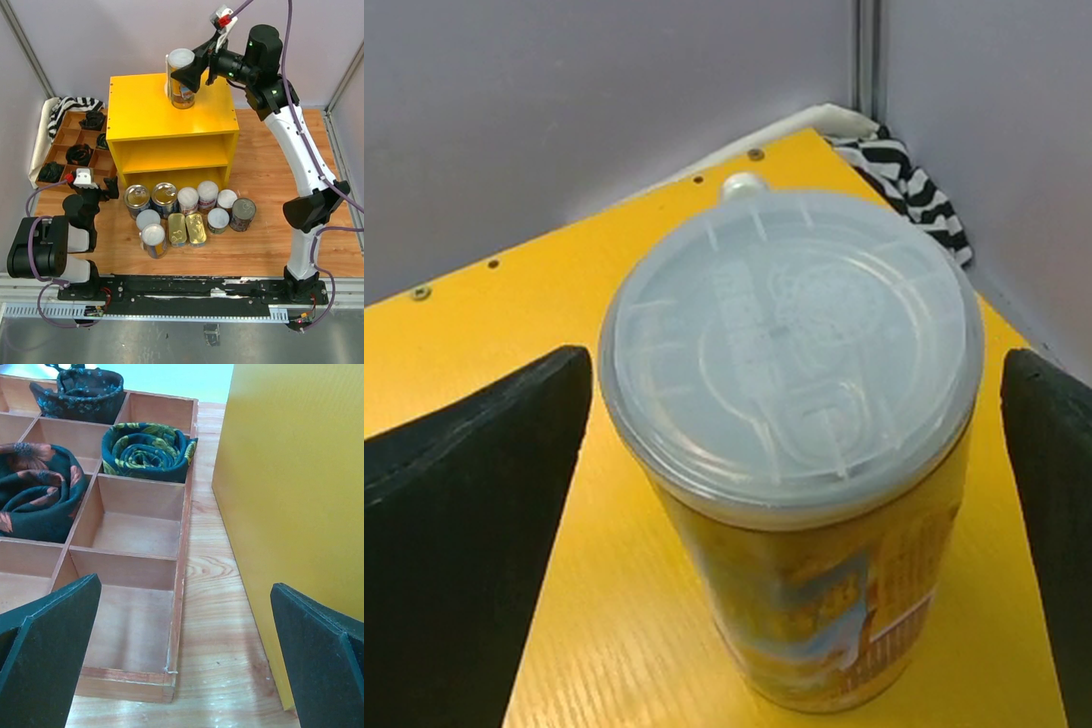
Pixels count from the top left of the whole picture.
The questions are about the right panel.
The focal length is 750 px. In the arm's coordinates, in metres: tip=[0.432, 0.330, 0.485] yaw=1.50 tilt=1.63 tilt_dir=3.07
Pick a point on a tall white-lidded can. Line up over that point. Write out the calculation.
Tall white-lidded can: at (789, 446)
Going straight down, the gripper lands at: (793, 367)
Error right in the picture ≈ 0.001 m
Error up in the picture ≈ -0.031 m
Picture right, in the arm's axes = (cos(yaw), sin(yaw)) = (cos(1.50), sin(1.50)) = (0.071, 0.997)
Picture up, in the arm's axes = (-sin(yaw), cos(yaw)) = (-0.997, 0.071)
Move = error right × picture right + error up × picture up = 0.001 × (0.071, 0.997) + (-0.031) × (-0.997, 0.071) = (0.031, -0.001) m
Goal = tip + move = (0.432, 0.330) + (0.031, -0.001) = (0.463, 0.329) m
Distance to move = √(0.031² + (-0.001)²) = 0.031 m
Already lined up (within 0.02 m)? 0.031 ≥ 0.02, so no
